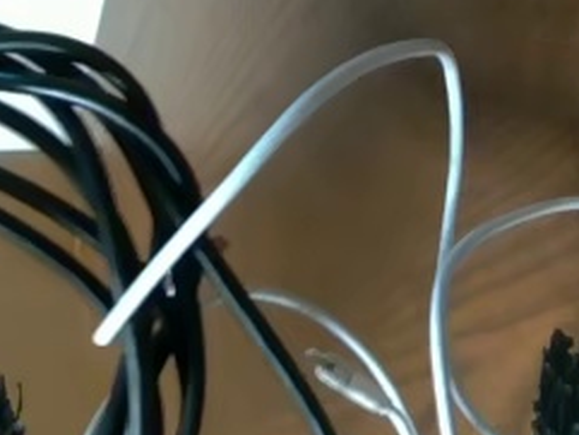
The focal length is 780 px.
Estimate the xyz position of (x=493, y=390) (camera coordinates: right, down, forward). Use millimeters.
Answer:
(68, 58, 271)

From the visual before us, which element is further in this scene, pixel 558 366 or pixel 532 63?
pixel 532 63

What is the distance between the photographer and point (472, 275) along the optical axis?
276 mm

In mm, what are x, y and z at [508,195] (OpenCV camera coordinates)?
(70, -7, 256)

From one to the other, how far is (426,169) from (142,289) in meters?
0.181

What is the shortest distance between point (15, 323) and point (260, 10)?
71.8cm

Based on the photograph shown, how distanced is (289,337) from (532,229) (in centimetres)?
20.4

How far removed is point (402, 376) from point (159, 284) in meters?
0.198

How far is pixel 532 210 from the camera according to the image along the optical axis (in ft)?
0.806

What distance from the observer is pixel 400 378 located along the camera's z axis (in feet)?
1.069

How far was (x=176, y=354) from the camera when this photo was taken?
0.492 feet

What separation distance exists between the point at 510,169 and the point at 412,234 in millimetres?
63

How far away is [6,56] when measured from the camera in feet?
0.482

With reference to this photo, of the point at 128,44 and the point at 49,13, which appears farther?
the point at 49,13

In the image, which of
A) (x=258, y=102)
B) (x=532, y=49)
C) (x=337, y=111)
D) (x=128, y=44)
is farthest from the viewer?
(x=128, y=44)

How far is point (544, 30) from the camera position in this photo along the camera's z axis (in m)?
0.234

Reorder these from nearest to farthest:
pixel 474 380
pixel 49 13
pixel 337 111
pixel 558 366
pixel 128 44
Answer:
pixel 558 366 → pixel 474 380 → pixel 337 111 → pixel 128 44 → pixel 49 13

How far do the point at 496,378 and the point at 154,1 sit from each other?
0.457 metres

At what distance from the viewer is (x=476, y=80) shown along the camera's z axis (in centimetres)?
26.5

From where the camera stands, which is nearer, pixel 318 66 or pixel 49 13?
pixel 318 66

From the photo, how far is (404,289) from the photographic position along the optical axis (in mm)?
318

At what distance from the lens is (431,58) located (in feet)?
0.942

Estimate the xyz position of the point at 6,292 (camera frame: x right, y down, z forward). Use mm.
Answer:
(-374, 97, 1019)
